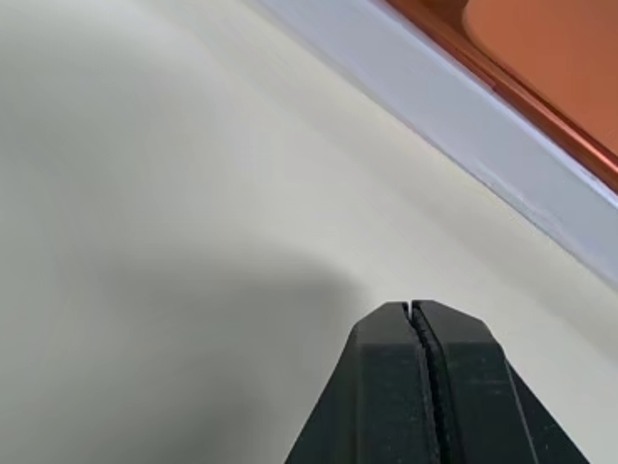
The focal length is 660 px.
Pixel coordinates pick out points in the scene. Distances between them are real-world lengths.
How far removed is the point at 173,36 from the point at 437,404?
108mm

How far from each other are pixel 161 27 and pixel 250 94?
0.078 feet

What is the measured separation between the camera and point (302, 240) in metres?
0.133

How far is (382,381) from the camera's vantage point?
0.069 meters

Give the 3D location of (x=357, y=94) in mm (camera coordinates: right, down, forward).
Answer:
(12, -32, 157)

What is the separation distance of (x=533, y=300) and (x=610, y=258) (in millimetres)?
23

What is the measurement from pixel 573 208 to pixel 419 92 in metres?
0.043

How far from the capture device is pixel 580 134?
141mm

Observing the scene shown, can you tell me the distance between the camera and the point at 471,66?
0.461 feet

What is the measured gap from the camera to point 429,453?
0.198 ft

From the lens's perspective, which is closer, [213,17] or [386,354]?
[386,354]

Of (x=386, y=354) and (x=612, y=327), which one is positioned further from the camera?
(x=612, y=327)

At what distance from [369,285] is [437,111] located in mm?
45

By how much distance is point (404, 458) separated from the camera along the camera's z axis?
60mm

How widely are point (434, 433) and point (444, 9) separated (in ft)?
0.351

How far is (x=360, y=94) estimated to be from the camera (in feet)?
0.515

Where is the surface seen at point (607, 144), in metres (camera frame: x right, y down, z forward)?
(0.066, -0.019, 0.142)

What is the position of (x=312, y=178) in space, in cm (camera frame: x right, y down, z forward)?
(0.1, -1.1, 14.1)

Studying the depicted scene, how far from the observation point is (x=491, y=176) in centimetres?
15.3

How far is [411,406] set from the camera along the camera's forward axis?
0.065 meters

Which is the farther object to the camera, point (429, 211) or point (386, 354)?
point (429, 211)
